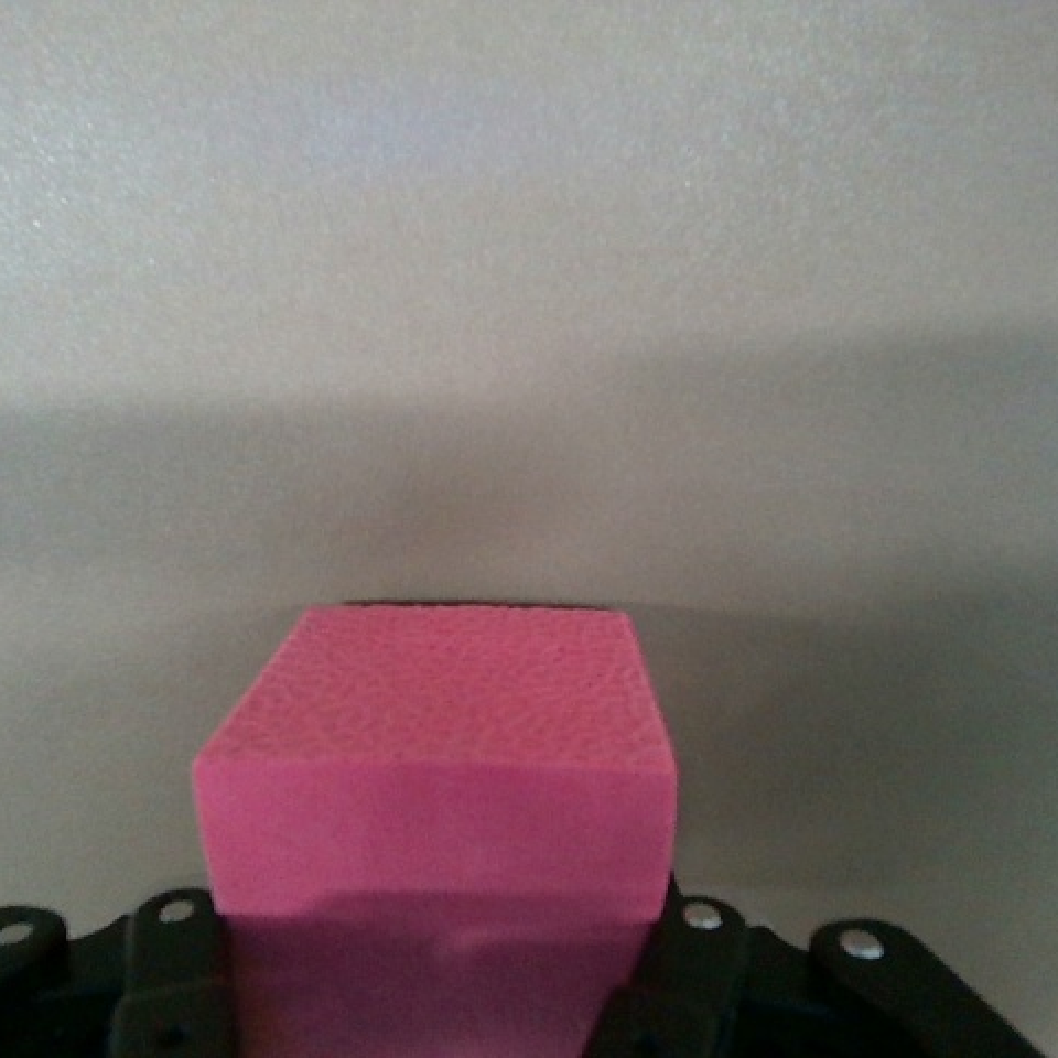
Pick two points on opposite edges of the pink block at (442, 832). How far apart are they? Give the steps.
Actual size ≈ 5.9 cm
Edges: (203, 832), (673, 832)
Size in the image = 673 - 203 = 470 px
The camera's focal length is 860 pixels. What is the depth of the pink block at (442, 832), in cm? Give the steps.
Distance from the camera = focal length · actual size / size in the image = 860 · 5.9 / 470 = 10.8 cm
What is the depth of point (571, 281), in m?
0.15
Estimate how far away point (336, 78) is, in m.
0.14
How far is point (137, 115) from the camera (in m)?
0.14
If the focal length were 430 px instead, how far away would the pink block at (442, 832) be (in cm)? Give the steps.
Distance from the camera = focal length · actual size / size in the image = 430 · 5.9 / 470 = 5.4 cm
